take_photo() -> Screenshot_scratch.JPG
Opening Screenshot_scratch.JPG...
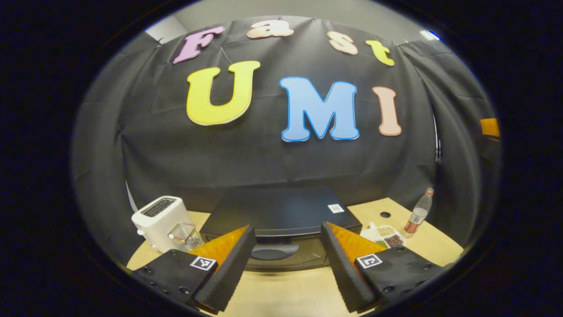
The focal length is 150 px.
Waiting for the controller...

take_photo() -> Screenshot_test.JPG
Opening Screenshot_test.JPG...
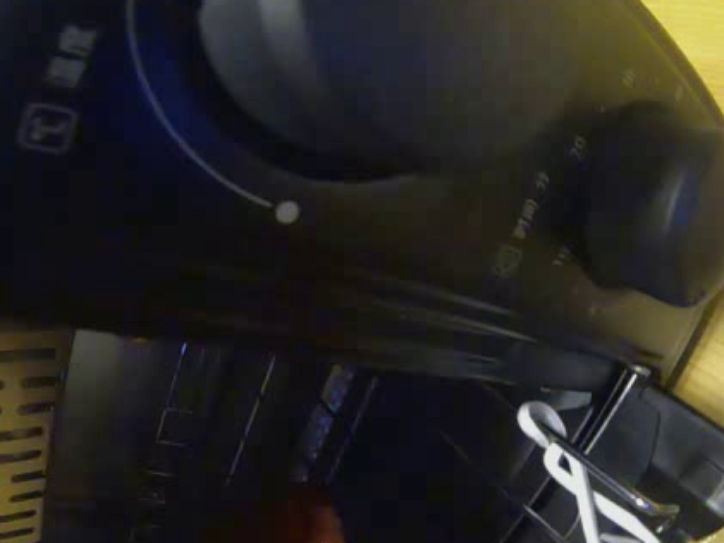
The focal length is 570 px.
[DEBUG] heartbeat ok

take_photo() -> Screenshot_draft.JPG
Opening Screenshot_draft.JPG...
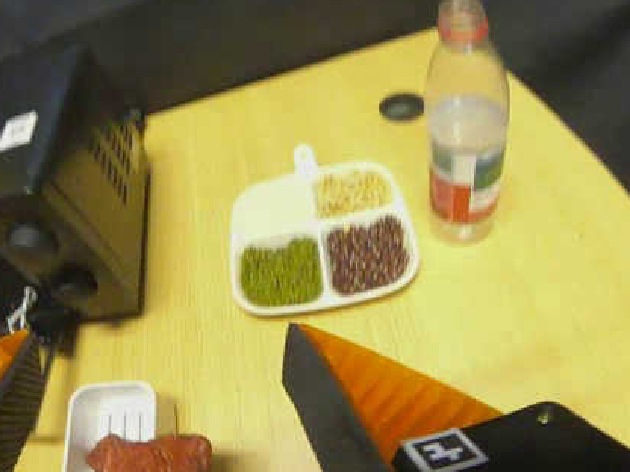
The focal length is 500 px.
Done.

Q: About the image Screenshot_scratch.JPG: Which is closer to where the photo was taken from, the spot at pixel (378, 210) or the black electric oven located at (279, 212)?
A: The black electric oven located at (279, 212)
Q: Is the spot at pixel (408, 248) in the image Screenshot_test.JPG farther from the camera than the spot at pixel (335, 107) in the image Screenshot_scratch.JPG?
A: No
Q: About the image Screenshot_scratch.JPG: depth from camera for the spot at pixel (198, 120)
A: Around 504 millimetres
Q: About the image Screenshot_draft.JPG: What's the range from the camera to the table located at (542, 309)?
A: Around 346 millimetres
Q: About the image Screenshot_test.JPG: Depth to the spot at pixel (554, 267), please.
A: Around 89 millimetres
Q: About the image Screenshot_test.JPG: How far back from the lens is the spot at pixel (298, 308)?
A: Around 69 millimetres
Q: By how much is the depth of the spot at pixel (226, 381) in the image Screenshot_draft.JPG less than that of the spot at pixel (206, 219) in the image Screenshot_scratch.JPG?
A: 147 millimetres
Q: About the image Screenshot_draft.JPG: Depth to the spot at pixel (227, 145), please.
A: Around 548 millimetres
